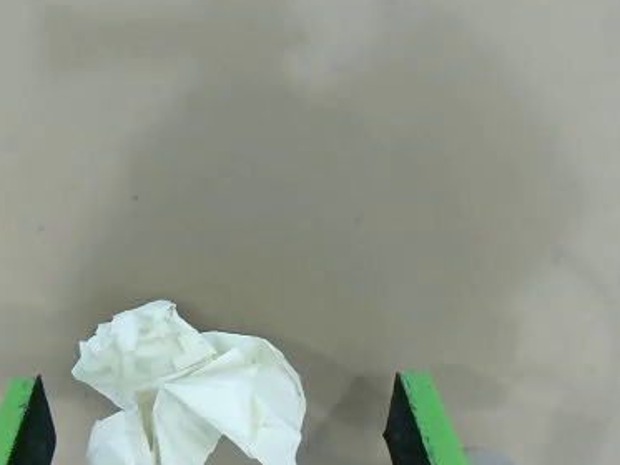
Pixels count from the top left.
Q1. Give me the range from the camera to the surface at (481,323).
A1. 0.152 m

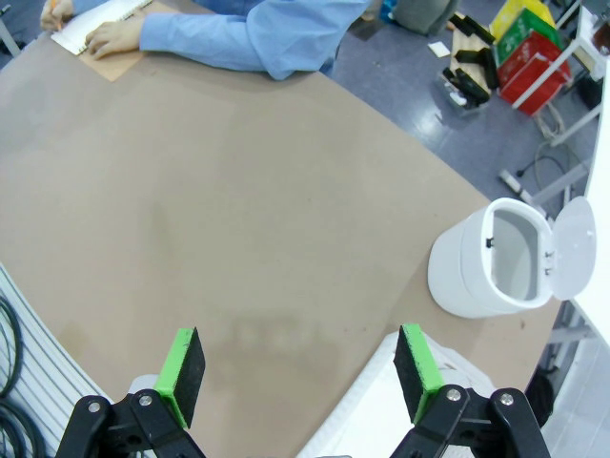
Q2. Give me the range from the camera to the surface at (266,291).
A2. 0.447 m

